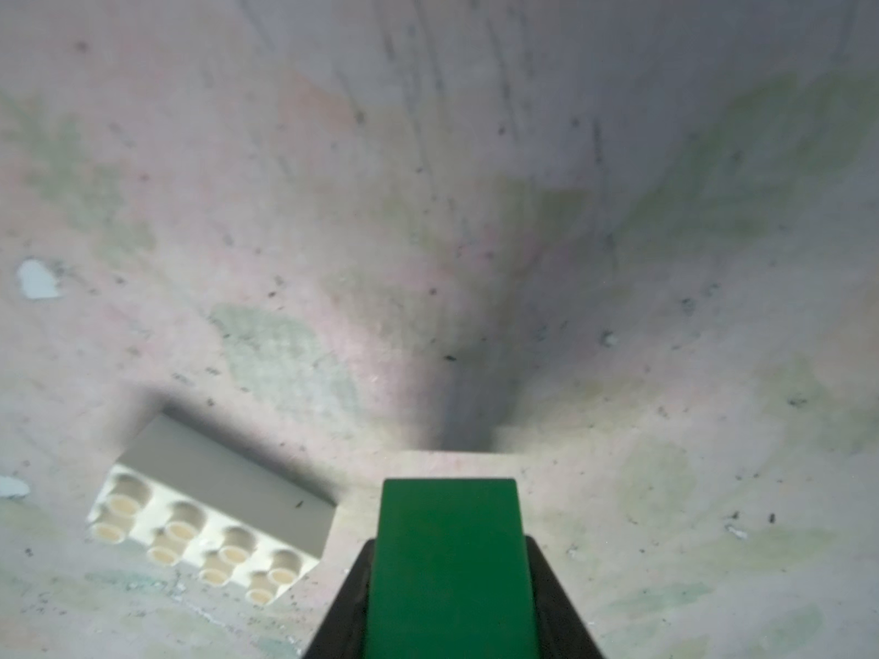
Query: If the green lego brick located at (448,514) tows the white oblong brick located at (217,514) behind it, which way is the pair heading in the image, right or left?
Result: Right
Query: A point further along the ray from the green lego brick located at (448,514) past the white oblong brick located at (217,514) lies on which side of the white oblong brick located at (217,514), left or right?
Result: Left
